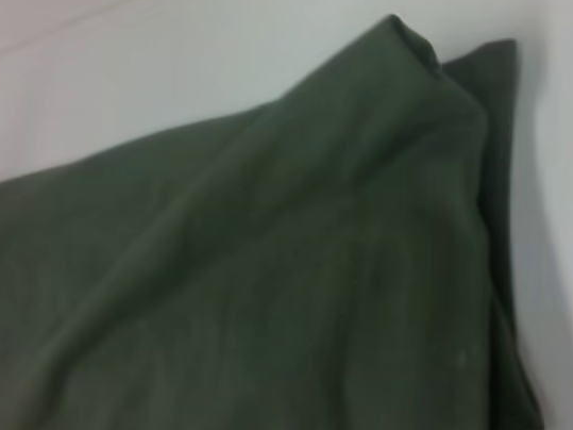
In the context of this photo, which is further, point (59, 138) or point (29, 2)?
point (29, 2)

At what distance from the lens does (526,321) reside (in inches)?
9.26

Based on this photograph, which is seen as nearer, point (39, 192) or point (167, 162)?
point (167, 162)

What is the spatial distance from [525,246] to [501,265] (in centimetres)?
1.2

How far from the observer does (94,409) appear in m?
0.350

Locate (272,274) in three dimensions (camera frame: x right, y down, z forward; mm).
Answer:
(-7, 28, 310)

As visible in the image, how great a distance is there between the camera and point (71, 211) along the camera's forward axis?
17.43 inches

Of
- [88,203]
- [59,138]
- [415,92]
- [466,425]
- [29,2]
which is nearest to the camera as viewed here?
[466,425]

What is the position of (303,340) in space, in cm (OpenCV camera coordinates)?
(0.7, 5.4, 27.9)

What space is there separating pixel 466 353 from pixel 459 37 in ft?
0.501

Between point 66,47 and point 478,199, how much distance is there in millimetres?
428

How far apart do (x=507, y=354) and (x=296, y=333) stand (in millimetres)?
92

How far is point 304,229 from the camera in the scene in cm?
30.7

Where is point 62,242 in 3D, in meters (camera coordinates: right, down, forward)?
(-0.149, 0.018, 0.437)

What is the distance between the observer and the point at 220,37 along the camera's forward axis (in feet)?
1.430

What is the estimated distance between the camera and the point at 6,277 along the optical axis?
0.463 meters

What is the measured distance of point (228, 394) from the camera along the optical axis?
11.60 inches

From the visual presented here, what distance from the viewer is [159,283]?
348 millimetres

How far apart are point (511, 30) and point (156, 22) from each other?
0.288 metres

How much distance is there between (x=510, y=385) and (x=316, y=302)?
0.294 feet

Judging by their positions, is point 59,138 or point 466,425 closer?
point 466,425

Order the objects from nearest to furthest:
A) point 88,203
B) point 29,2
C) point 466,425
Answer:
point 466,425, point 88,203, point 29,2

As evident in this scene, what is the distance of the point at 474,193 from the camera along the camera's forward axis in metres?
0.263
